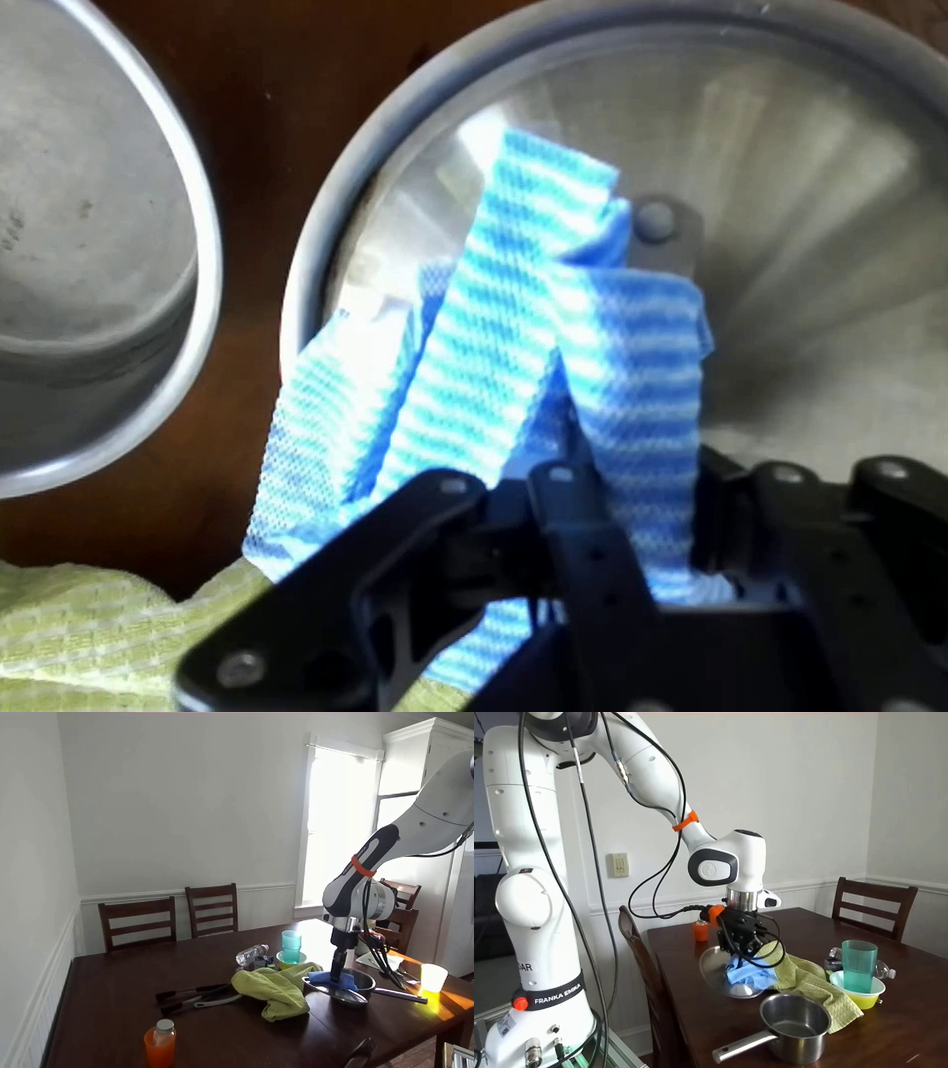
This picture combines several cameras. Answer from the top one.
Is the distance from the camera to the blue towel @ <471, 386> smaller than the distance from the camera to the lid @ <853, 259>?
Yep

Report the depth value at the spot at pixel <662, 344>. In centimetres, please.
13.6 cm

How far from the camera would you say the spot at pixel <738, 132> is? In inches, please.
7.1 in

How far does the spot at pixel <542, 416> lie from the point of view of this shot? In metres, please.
0.150 m

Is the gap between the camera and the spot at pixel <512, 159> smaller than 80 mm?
Nope

